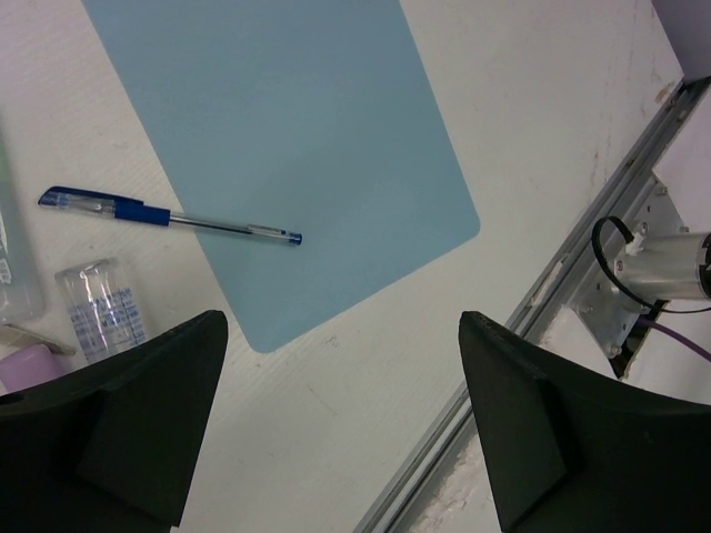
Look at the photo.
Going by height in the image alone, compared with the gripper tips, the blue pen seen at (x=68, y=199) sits higher.
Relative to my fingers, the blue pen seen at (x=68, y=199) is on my left.
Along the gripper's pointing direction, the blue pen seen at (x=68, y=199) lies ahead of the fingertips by 10cm.
